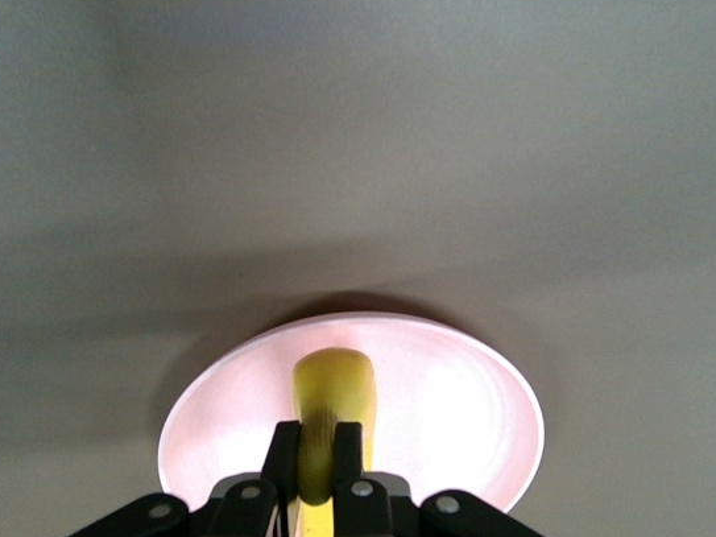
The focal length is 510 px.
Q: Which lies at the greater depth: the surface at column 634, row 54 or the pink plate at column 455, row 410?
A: The pink plate at column 455, row 410
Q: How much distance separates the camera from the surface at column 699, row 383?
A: 0.286 m
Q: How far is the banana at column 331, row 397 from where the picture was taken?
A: 0.174 m
